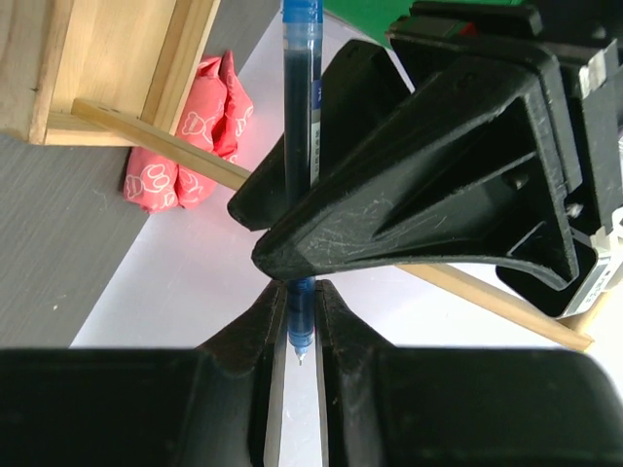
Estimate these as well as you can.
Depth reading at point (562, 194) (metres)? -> 0.110
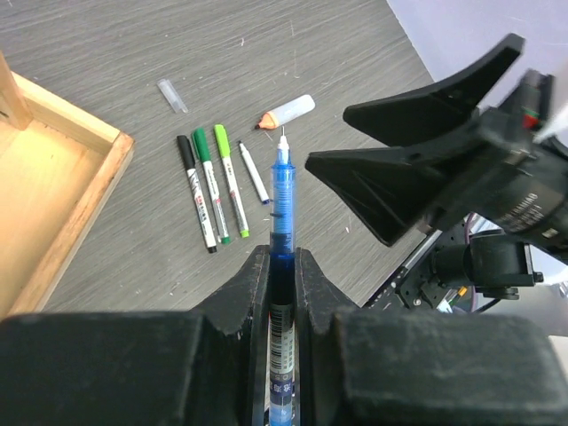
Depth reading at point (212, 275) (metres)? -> 0.398
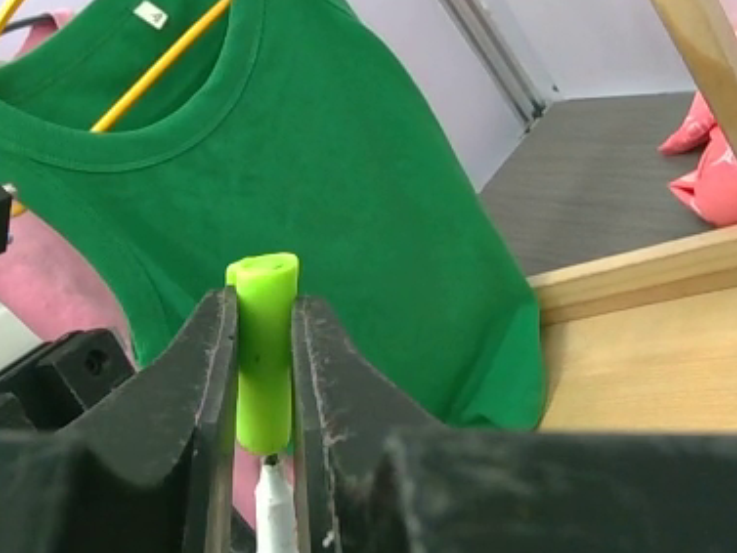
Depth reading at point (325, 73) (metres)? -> 0.504
